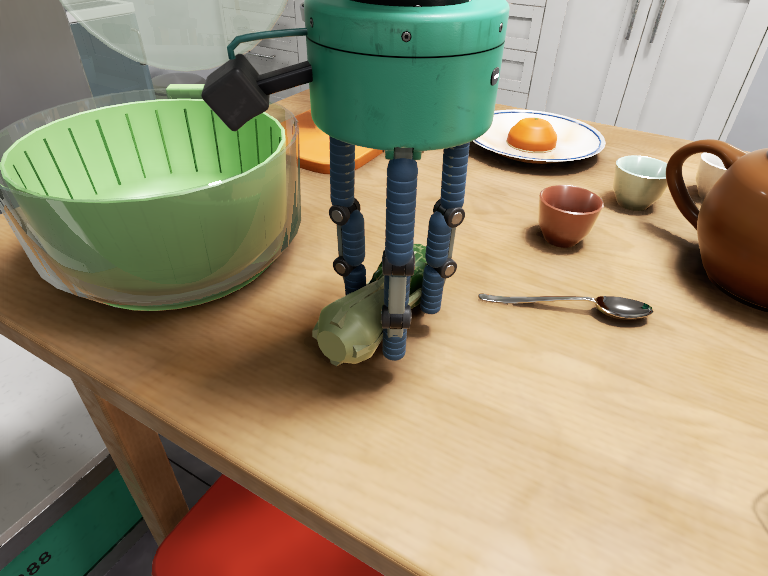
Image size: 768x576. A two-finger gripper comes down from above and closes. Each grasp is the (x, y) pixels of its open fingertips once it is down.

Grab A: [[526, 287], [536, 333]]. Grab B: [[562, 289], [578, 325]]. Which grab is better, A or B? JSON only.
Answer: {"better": "B", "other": "off_balance"}

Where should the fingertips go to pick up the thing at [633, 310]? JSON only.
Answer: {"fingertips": [[571, 291], [590, 330]]}

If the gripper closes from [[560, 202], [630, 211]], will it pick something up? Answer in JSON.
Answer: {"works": false, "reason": "misses"}

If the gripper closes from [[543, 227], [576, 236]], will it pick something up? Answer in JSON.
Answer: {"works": false, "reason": "too_narrow"}

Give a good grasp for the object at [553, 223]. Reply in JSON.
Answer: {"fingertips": [[523, 217], [606, 235]]}

